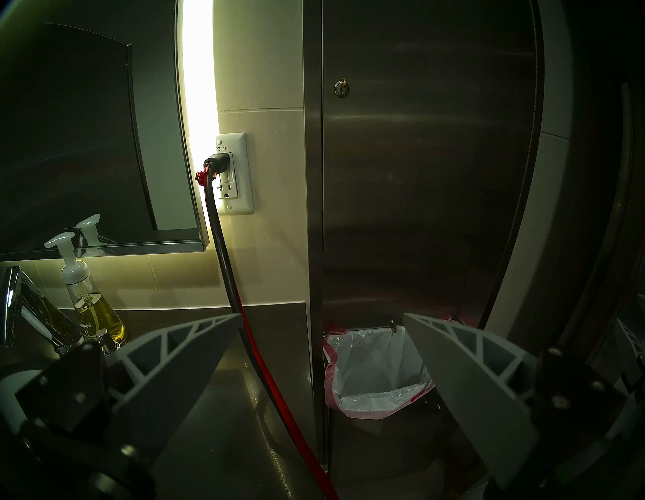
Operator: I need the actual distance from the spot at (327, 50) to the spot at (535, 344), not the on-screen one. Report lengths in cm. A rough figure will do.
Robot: Around 95 cm, point to point.
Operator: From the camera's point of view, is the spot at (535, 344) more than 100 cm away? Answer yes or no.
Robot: No
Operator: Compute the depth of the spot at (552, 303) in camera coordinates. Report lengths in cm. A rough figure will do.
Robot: I'd say 59 cm.
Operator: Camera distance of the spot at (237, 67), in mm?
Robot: The spot at (237, 67) sits about 298 mm away.
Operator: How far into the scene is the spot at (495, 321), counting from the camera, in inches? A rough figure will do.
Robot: Approximately 23 in.
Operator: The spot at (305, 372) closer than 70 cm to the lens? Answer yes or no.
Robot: Yes
